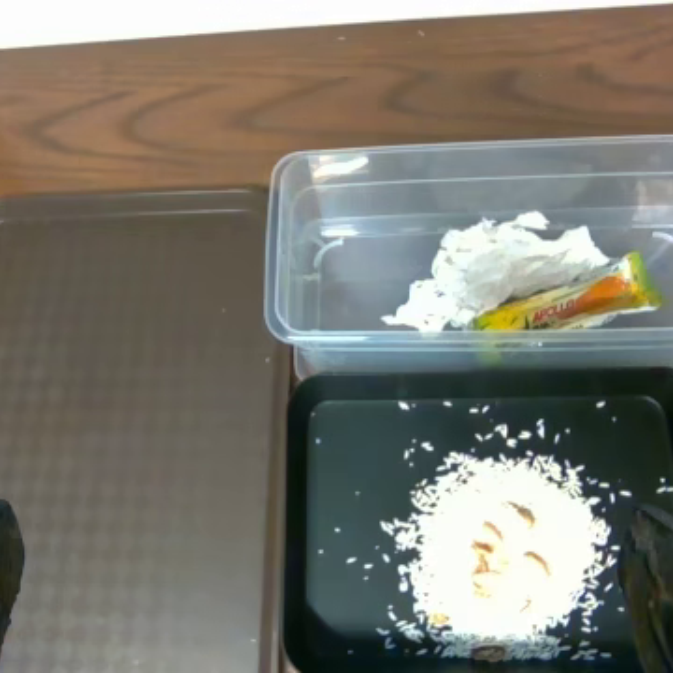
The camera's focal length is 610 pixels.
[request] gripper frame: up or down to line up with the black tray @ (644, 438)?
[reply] Go down.
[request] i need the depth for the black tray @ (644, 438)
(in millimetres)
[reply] Looks like 409 mm.
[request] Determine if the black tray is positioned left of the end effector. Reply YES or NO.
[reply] NO
